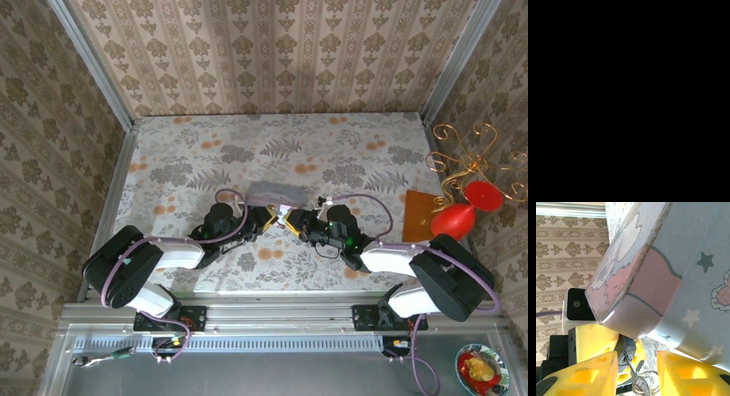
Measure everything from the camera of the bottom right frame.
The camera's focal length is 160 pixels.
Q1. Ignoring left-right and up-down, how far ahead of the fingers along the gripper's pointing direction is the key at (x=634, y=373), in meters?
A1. The key at (x=634, y=373) is 0.025 m ahead.

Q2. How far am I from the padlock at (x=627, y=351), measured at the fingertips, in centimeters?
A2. Estimated at 2.4 cm.

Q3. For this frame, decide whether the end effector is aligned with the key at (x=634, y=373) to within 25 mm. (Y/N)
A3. N.

